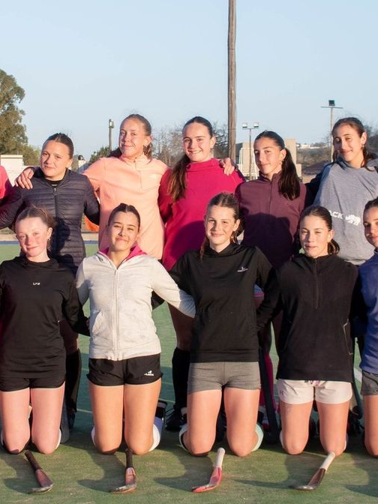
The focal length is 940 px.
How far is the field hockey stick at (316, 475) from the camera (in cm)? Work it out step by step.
Endpoints: (336, 455), (303, 490)
Physical size ≈ 23.7 cm
Apparent size = √((336 − 303)² + (490 − 455)²) = 48 px
Depth = focal length × physical size ÷ apparent size = 940 × 23.7 ÷ 48 = 464.1 cm
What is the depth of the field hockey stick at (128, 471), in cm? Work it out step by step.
Endpoints: (129, 448), (113, 492)
Physical size ≈ 23.2 cm
Apparent size = √((129 − 113)² + (492 − 448)²) = 47 px
Depth = focal length × physical size ÷ apparent size = 940 × 23.2 ÷ 47 = 464.0 cm
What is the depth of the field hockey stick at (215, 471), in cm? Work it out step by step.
Endpoints: (223, 447), (195, 492)
Physical size ≈ 26.3 cm
Apparent size = √((223 − 195)² + (492 − 447)²) = 53 px
Depth = focal length × physical size ÷ apparent size = 940 × 26.3 ÷ 53 = 466.5 cm
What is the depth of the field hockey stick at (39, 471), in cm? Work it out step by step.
Endpoints: (28, 449), (39, 493)
Physical size ≈ 22.2 cm
Apparent size = √((39 − 28)² + (493 − 449)²) = 45 px
Depth = focal length × physical size ÷ apparent size = 940 × 22.2 ÷ 45 = 463.7 cm
